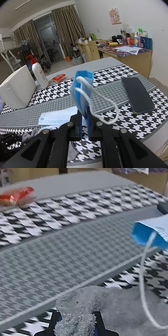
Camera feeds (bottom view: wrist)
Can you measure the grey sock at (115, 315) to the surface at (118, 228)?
That's roughly 7.2 inches.
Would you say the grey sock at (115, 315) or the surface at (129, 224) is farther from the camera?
Farther: the surface at (129, 224)
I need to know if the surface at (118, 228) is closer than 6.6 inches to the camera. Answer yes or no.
no
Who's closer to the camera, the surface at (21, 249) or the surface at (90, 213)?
The surface at (21, 249) is in front.
